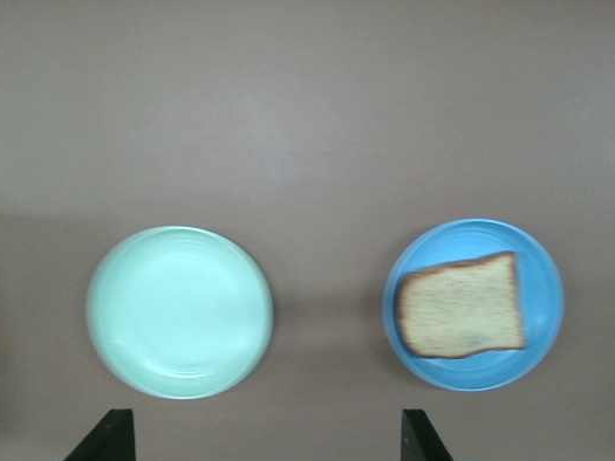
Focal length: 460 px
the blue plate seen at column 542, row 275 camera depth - 0.518 meters
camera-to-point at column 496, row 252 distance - 0.524 meters
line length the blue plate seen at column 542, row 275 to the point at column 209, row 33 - 0.463 meters
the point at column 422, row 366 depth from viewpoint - 0.521 meters
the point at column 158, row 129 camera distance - 0.510 meters
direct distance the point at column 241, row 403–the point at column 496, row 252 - 0.347 meters
